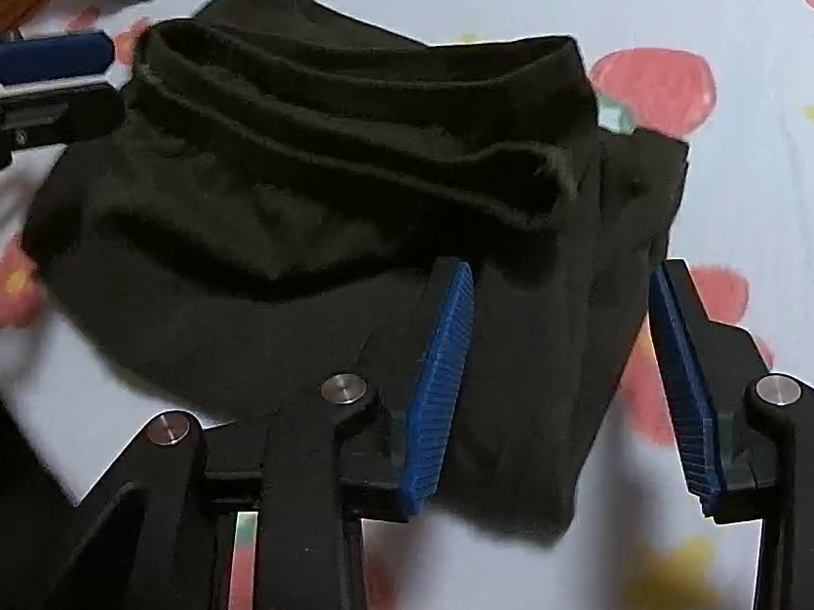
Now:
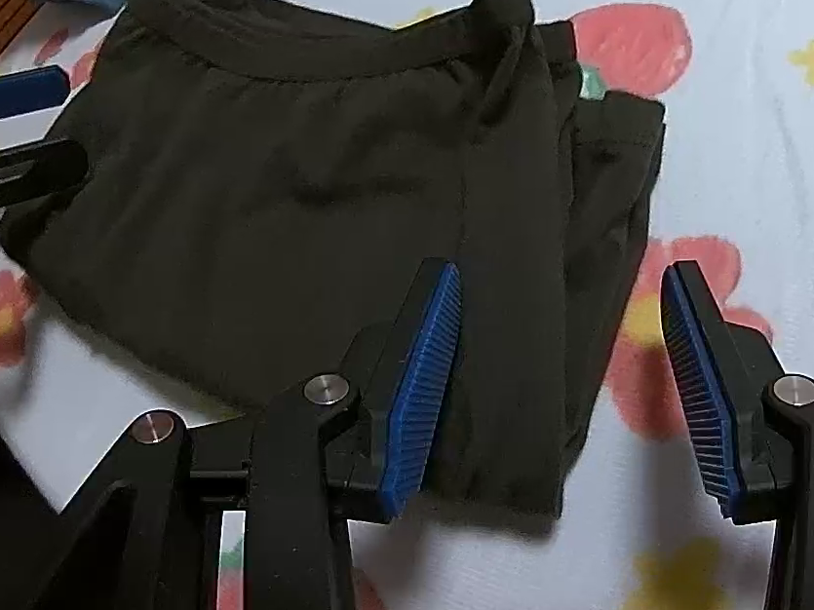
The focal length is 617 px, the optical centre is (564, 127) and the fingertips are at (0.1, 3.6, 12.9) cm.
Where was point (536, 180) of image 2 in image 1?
[573, 201]
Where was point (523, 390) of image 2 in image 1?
[551, 396]
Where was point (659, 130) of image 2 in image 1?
[682, 167]
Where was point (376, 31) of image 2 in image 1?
[418, 48]
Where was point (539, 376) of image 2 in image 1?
[559, 385]
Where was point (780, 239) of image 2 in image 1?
[785, 274]
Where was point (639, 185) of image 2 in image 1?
[662, 216]
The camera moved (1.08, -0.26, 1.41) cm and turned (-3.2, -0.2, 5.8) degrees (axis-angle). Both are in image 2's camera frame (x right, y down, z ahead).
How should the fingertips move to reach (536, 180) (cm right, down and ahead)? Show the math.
Match in image 1: (573, 201)
Lens distortion: small
Corrected for the turn = (573, 201) rotated by (3.2, 0.2, -5.8) degrees = (581, 165)
Parallax in x = 581 − 536 = 45 px
Pixels from centre = 581 − 564 = 17 px
Depth = (focal length × move right − pixels from centre × move ahead) ÷ parallax = (617 × 1.08 − 17 × 1.41) ÷ 45 = (666.36 − 23.97) ÷ 45 = 642.39 ÷ 45 = 14.3 cm
Right of the camera = (x − centre x) × depth ÷ focal length = (536 − 564) × 14.3 ÷ 617 = -0.6 cm
Down from the camera = (y − centre y) × depth ÷ focal length = (180 − 127) × 14.3 ÷ 617 = 1.2 cm
From the fingertips = (right, down, depth) − fingertips = (-0.6, 1.2, 14.3) − (0.1, 3.6, 12.9) = (-0.7, -2.4, 1.4) cm
Is that point where the fingertips would close? no
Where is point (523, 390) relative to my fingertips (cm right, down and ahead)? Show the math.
Match in image 1: (551, 396)
Lens distortion: large, but it has little effect on this depth
Corrected for the turn = (551, 396) rotated by (3.2, 0.2, -5.8) degrees = (578, 356)
Parallax in x = 578 − 523 = 55 px
Pixels from centre = 578 − 564 = 14 px
Depth = (focal length × move right − pixels from centre × move ahead) ÷ parallax = (617 × 1.08 − 14 × 1.41) ÷ 55 = (666.36 − 19.74) ÷ 55 = 646.62 ÷ 55 = 11.8 cm
Right of the camera ≈ -0.8 cm
Down from the camera ≈ 5.3 cm
From the fingertips = (right, down, depth) − fingertips = (-0.8, 5.3, 11.8) − (0.1, 3.6, 12.9) = (-0.9, 1.7, -1.1) cm
Is that point where the fingertips would close? maybe
